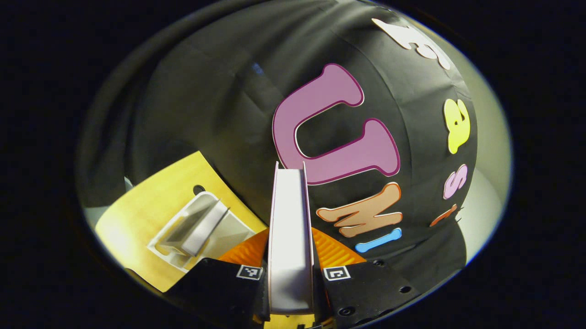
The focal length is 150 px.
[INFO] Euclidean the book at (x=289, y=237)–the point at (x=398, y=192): 47.6 centimeters
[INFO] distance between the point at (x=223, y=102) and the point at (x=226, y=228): 40.3 centimeters
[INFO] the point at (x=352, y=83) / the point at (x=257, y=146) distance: 33.4 centimeters
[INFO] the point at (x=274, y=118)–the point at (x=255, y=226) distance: 53.3 centimeters
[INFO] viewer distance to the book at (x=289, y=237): 10.5 centimeters
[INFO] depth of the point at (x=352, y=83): 28.5 centimeters
